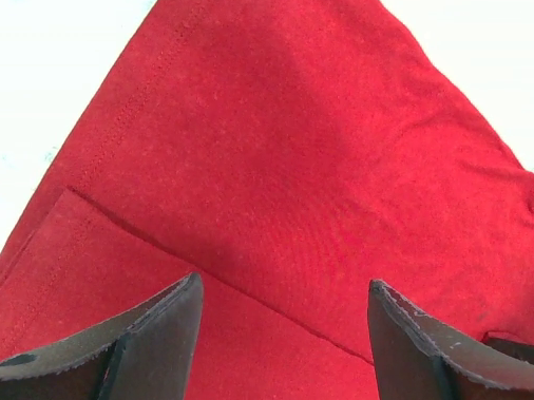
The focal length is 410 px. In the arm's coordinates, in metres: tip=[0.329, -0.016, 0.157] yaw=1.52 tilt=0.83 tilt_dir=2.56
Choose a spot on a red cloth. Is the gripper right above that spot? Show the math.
Red cloth: pixel (272, 143)
Spot straight below the gripper: (187, 228)
Gap right in the picture ~ 0.060 m
Gap up in the picture ~ 0.056 m
Picture right, in the arm's axes = (cos(yaw), sin(yaw)) = (cos(1.52), sin(1.52)) = (0.051, 0.999)
Picture up, in the arm's axes = (-sin(yaw), cos(yaw)) = (-0.999, 0.051)
Move = gap right * picture right + gap up * picture up = 0.060 * (0.051, 0.999) + 0.056 * (-0.999, 0.051) = (-0.053, 0.063) m
Target = tip + move = (0.329, -0.016) + (-0.053, 0.063) = (0.276, 0.047) m
Distance to move = sqrt((-0.053)**2 + 0.063**2) = 0.082 m
Lined up (within 0.02 m)? 0.082 >= 0.02, so no
